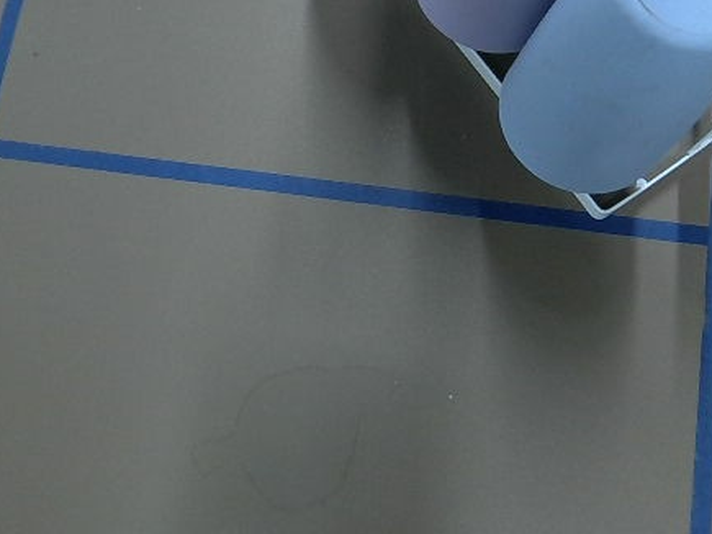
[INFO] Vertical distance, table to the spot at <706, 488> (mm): 0
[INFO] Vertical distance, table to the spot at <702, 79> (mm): 148
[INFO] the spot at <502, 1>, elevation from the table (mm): 107
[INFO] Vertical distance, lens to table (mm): 395
